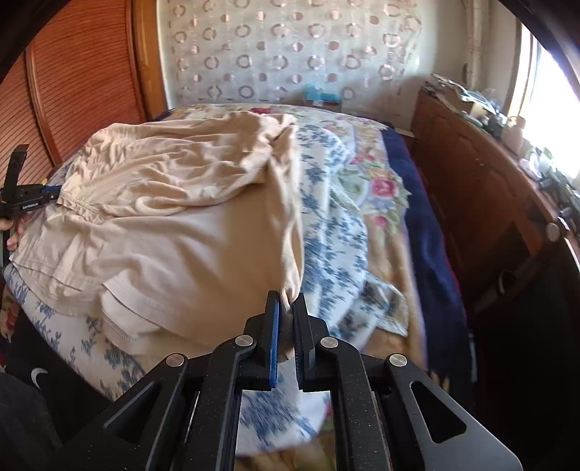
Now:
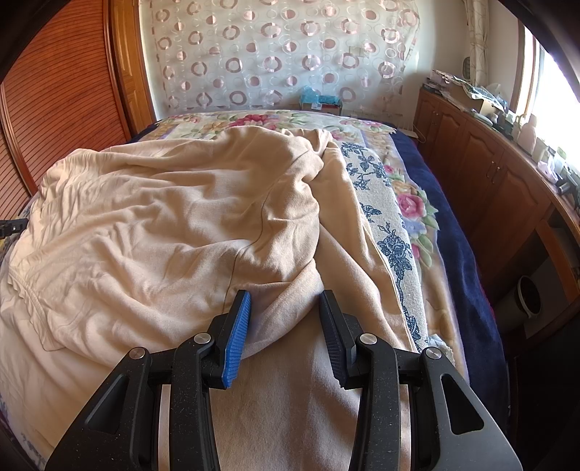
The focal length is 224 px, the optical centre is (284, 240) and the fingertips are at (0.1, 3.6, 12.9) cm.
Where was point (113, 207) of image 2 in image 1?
[154, 153]
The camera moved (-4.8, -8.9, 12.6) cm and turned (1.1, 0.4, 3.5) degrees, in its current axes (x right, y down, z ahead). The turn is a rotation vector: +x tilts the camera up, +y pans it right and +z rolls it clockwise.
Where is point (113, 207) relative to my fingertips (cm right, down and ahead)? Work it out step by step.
Same point in image 1: (154, 153)
Lens distortion: too large to triangulate
Depth ≈ 18.4 cm
Right of the camera ≈ -18.0 cm
Down from the camera ≈ -3.5 cm
Offset = (right, down, depth) − fingertips = (-18.0, -3.5, 18.4) − (0.1, 3.6, 12.9) = (-18.1, -7.1, 5.5) cm
Between the fingers? no
